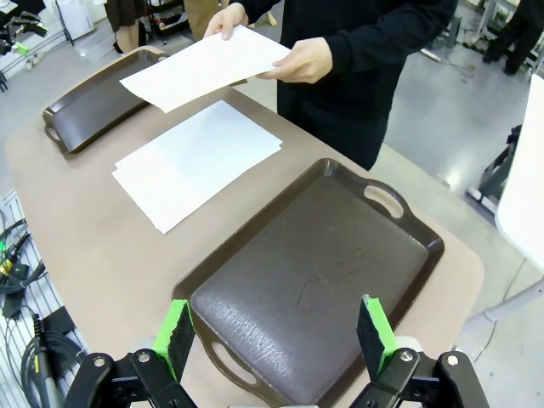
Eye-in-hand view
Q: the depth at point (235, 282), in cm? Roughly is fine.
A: Close to 47 cm.
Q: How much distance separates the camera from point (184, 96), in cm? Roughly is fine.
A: The camera is 46 cm from point (184, 96).
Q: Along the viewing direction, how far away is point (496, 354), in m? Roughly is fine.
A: Close to 1.18 m.
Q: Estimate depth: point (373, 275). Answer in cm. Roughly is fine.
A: About 48 cm from the camera.
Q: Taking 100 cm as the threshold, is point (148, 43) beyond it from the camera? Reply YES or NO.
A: YES.
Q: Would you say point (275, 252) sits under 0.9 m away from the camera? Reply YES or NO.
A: YES.
